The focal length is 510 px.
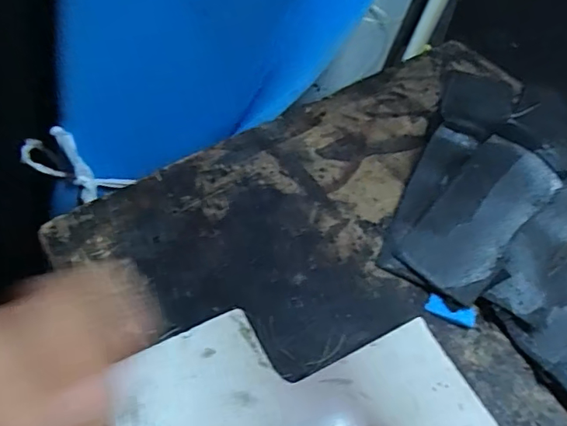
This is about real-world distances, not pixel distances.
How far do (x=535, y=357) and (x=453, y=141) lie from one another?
230mm

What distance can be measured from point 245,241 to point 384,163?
194 mm

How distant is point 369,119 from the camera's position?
0.631 meters

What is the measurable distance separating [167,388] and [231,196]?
21.3 centimetres

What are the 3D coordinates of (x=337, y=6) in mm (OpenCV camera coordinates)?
(58, -220, 544)

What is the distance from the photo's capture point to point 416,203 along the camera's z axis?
0.536 metres

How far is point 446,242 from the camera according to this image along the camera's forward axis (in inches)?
19.60

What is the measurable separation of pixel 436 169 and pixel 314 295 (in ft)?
0.655

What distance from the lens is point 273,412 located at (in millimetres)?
387

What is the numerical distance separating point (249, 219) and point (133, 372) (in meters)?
0.189

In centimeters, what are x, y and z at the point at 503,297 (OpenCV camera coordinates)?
(20.0, 7.7, 46.3)

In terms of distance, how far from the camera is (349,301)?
1.544ft

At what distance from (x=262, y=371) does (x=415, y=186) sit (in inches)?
10.49

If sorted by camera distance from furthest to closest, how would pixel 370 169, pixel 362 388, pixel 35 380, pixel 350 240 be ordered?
1. pixel 370 169
2. pixel 350 240
3. pixel 362 388
4. pixel 35 380

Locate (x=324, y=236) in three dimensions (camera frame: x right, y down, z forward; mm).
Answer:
(41, 24, 514)

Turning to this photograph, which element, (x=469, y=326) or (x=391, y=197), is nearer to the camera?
(x=469, y=326)

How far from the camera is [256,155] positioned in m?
0.572

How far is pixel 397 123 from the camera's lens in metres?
0.628

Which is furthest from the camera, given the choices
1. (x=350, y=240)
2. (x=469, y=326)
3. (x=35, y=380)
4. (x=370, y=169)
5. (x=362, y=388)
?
(x=370, y=169)

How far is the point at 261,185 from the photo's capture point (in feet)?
1.805

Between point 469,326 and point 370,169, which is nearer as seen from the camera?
point 469,326

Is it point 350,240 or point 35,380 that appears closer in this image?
point 35,380

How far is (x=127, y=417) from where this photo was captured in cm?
37.4
